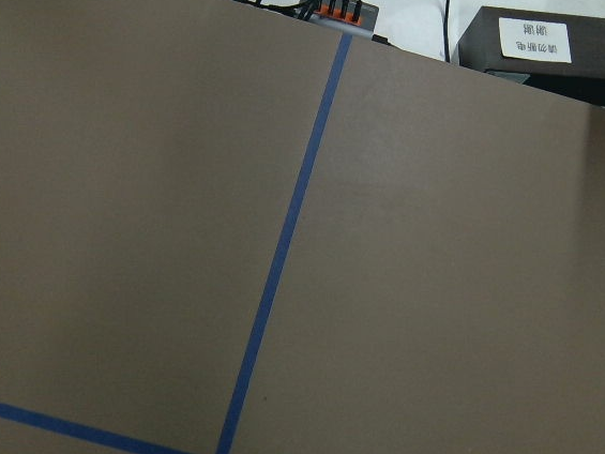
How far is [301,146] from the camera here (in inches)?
17.54

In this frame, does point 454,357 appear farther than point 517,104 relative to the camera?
No

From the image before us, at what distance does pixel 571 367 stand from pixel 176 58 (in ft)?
1.454

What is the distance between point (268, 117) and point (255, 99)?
2.1cm

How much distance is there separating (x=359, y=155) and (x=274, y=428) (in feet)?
0.790

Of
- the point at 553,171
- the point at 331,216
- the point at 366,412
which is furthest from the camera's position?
the point at 553,171

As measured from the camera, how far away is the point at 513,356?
41.8 cm

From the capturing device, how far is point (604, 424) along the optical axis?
0.411m

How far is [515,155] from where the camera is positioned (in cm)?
46.1

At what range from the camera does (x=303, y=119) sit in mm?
452

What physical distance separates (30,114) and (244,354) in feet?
0.914

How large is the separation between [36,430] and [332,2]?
491mm

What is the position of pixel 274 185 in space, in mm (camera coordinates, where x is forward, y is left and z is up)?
(435, 24, 36)

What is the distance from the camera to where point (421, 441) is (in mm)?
396

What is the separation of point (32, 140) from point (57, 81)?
58mm

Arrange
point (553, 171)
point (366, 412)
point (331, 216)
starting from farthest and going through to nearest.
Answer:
point (553, 171), point (331, 216), point (366, 412)

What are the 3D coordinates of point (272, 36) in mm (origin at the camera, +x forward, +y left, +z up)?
(469, 29, 182)

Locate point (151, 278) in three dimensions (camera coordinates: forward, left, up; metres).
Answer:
(0.408, 0.123, -0.042)

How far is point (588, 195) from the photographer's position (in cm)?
45.9

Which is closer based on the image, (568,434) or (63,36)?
(568,434)

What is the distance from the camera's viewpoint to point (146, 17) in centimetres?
46.2

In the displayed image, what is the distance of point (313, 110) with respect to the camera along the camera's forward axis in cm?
45.5

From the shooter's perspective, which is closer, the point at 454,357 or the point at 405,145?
the point at 454,357
